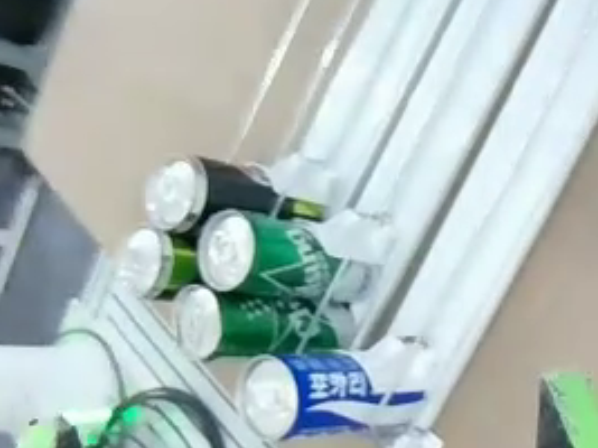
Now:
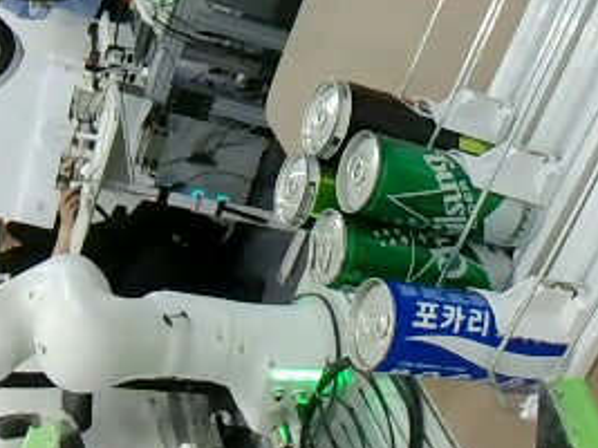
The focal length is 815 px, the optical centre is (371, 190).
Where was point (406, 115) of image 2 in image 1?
[249, 185]
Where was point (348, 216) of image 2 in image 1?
[220, 293]
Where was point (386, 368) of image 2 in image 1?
[289, 436]
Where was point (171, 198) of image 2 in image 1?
out of view
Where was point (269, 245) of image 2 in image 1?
out of view
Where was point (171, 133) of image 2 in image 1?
out of view
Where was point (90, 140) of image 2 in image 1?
out of view
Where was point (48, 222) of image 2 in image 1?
out of view
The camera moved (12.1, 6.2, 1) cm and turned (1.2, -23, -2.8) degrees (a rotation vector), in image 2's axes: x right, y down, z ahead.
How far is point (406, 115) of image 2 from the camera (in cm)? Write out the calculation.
Match in image 1: (249, 185)
Lens distortion: small
With the camera's turn undone = (249, 185) rotated by (-1.2, 23, 2.8) degrees = (581, 205)
Parallax in x = 581 - 406 = 175 px
Pixels from centre = 581 - 371 = 210 px
Depth = (focal length * move right - pixels from centre * move ahead) / parallax = (815 * 12.1 - 210 * 1) / 175 = (9861.5 - 210) / 175 = 9651.5 / 175 = 55.2 cm
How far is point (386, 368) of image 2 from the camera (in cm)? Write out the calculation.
Match in image 1: (289, 436)
Lens distortion: too large to triangulate
Estimated depth ≈ 44.2 cm
